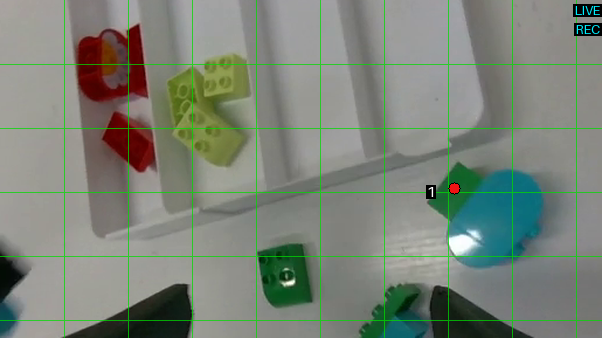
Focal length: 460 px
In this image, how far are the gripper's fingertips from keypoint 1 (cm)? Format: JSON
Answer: {"answer_cm": 16.3}
